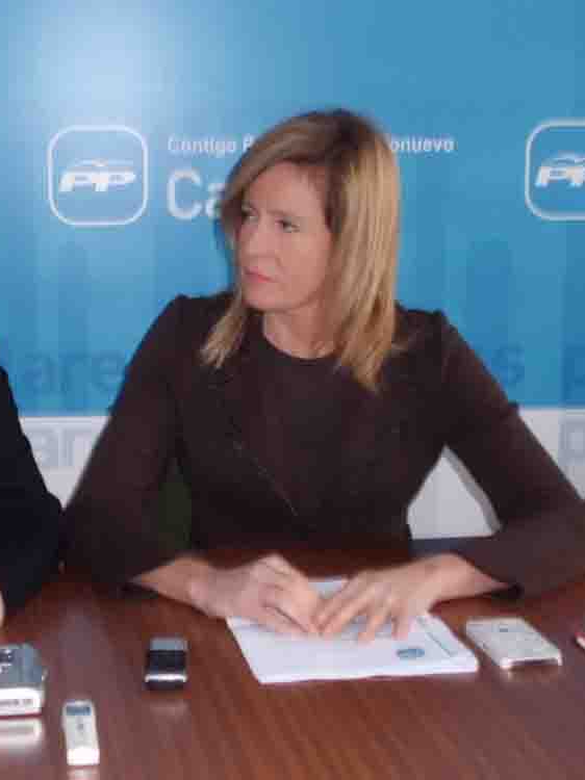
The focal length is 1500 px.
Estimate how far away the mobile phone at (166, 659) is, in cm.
142.6
